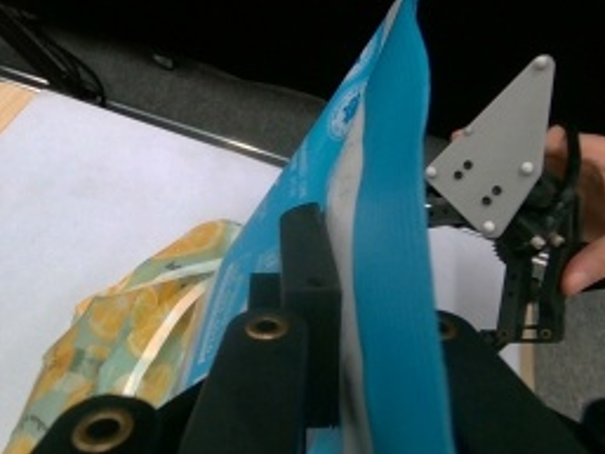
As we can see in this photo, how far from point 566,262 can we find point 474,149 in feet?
0.287

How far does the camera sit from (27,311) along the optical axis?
0.370 meters

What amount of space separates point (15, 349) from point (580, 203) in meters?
0.393

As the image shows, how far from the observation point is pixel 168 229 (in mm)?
438

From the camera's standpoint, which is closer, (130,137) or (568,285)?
(568,285)

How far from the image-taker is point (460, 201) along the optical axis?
272mm

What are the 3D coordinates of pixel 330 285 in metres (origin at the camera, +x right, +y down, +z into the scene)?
(0.004, 0.009, 0.081)

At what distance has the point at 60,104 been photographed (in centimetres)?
49.0

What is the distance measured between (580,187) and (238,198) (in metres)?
0.275

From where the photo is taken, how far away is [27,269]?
0.388 metres

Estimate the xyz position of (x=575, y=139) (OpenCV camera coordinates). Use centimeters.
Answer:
(15.2, -4.9, 29.2)

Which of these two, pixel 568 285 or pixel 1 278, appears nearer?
pixel 568 285

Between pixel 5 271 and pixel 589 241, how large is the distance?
412mm

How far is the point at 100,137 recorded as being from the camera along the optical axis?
18.84 inches

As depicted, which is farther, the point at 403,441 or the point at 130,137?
the point at 130,137

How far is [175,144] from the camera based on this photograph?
0.495m

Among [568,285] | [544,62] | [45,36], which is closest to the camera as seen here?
[544,62]

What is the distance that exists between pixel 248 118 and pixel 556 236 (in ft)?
4.296

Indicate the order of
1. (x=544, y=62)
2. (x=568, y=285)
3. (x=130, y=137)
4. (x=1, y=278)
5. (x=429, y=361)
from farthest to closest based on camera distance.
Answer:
1. (x=130, y=137)
2. (x=1, y=278)
3. (x=568, y=285)
4. (x=544, y=62)
5. (x=429, y=361)

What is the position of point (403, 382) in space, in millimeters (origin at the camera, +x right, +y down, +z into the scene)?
(13, 20, 66)

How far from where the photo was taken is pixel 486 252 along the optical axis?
0.504m

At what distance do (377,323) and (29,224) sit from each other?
41.2cm

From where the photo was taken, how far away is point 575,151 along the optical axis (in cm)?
28.8
